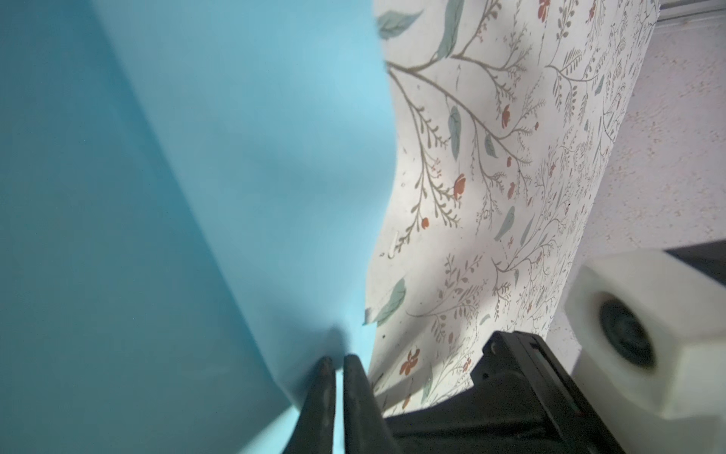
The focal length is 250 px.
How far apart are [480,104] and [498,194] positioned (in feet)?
0.21

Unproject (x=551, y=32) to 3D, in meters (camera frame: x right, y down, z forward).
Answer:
(0.130, -0.111, 0.157)

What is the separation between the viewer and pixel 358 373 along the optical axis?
3.19 inches

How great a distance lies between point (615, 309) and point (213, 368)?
0.12 meters

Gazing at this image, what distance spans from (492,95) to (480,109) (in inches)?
0.52

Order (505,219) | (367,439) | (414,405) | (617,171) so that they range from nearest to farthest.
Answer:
1. (367,439)
2. (414,405)
3. (505,219)
4. (617,171)

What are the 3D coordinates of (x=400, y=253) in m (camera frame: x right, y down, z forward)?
(0.025, 0.012, 0.110)

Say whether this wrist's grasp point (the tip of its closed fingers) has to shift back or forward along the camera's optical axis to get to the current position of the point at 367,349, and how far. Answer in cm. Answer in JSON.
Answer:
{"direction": "forward", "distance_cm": 1.9}

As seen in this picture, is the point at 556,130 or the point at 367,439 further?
the point at 556,130

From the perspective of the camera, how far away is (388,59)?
0.08m

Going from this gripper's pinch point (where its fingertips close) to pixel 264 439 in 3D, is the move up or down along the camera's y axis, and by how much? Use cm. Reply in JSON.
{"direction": "down", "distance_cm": 1.8}

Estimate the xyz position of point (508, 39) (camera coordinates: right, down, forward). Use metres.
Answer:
(0.083, -0.086, 0.125)

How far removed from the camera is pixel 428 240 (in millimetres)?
123

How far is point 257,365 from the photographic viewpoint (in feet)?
0.25

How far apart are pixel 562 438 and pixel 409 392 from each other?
0.239ft

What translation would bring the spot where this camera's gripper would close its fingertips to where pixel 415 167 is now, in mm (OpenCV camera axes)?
(31, -73, 9)

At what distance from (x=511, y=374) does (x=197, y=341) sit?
137 mm

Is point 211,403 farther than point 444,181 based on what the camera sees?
No

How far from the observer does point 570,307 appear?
3.55 inches

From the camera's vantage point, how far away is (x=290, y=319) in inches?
3.17

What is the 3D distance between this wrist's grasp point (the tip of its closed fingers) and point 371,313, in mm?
25

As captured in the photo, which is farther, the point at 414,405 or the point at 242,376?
the point at 414,405

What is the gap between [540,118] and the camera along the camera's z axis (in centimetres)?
18.0

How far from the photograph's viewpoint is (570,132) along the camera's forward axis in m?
0.24

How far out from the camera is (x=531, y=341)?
138mm

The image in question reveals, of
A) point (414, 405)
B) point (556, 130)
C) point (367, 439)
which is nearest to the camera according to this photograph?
point (367, 439)

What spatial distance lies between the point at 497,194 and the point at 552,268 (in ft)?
0.97
